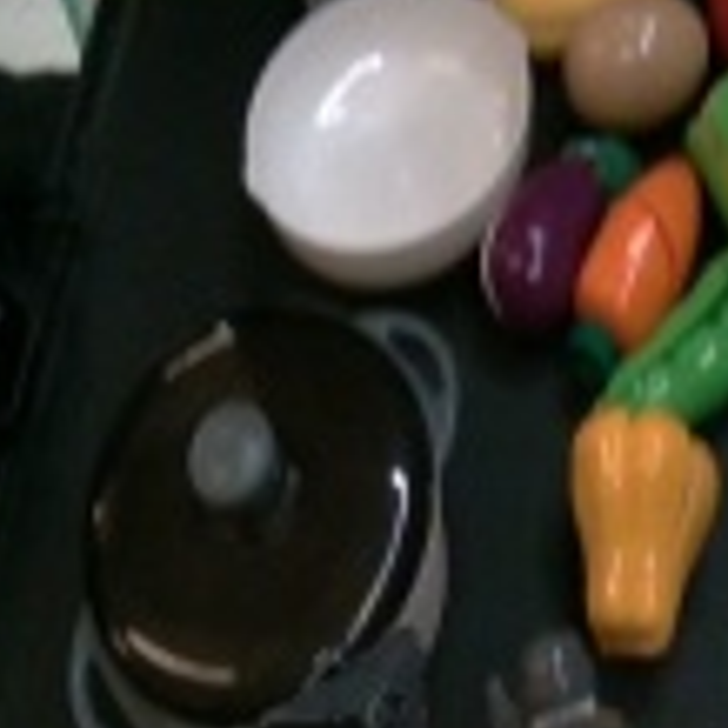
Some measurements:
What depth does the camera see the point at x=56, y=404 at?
17.4 in.

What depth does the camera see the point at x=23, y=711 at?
15.2 in.

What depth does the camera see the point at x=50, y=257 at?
18.3 in.

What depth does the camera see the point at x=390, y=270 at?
16.1 in.

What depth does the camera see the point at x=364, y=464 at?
12.5 in.

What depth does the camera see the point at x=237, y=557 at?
12.3 in.

